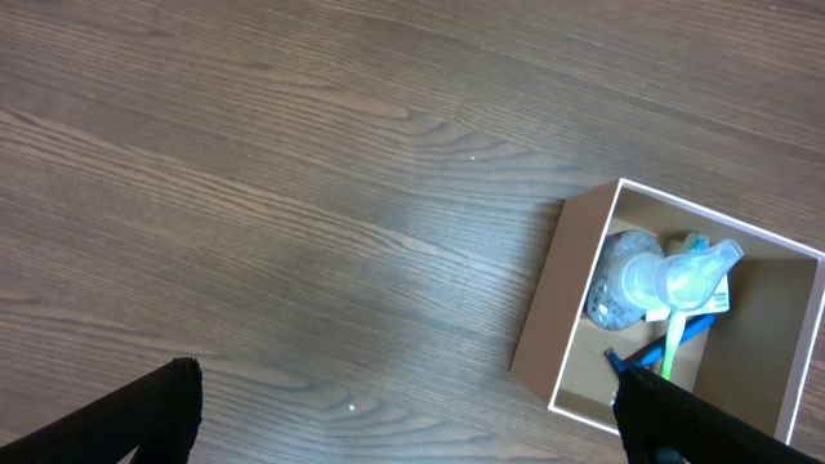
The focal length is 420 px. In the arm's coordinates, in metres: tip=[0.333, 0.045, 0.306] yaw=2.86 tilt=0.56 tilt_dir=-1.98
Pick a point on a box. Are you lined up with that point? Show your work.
Box: at (740, 366)
Spot straight below the gripper: (387, 299)
Offset right in the image ≈ 0.319 m
Offset up in the image ≈ -0.058 m
Image right, in the arm's axes = (cos(yaw), sin(yaw)) = (cos(2.86), sin(2.86)) = (-0.961, 0.278)
Image up, in the arm's axes = (-sin(yaw), cos(yaw)) = (-0.278, -0.961)
Move = offset right · image right + offset up · image up = 0.319 · (-0.961, 0.278) + (-0.058) · (-0.278, -0.961) = (-0.290, 0.144) m
New position = tip + move = (0.333, 0.045) + (-0.290, 0.144) = (0.043, 0.189) m
Distance to move = √((-0.290)² + 0.144²) = 0.324 m
Lined up (within 0.02 m)? 0.324 ≥ 0.02, so no
